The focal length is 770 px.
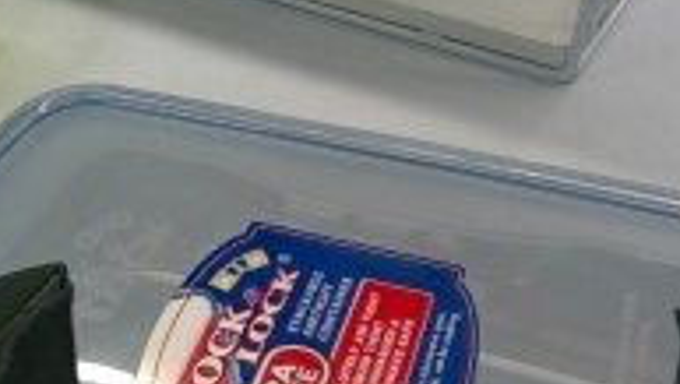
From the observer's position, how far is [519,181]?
0.868ft

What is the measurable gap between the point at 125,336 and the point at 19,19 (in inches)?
7.94

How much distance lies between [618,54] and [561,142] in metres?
0.063

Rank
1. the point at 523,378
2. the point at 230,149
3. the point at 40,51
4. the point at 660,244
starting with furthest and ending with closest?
the point at 40,51 → the point at 230,149 → the point at 660,244 → the point at 523,378

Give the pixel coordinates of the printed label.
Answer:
(311,368)

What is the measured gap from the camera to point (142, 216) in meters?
0.258

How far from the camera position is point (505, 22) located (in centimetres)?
31.3

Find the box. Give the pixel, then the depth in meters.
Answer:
[551, 244], 0.244 meters

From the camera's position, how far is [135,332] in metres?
0.221

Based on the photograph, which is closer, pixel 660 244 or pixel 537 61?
pixel 660 244

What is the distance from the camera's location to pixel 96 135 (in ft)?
0.953

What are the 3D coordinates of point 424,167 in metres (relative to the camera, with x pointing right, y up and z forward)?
(0.029, 0.008, 0.272)

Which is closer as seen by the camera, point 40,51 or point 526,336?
point 526,336

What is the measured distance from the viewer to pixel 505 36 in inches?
12.11

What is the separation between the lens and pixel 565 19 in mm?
316

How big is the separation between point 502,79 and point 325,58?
0.072 m

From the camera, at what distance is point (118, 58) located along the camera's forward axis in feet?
1.080

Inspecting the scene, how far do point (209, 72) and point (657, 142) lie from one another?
0.174 meters

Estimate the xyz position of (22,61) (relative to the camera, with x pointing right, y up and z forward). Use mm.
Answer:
(-137, 56, 330)
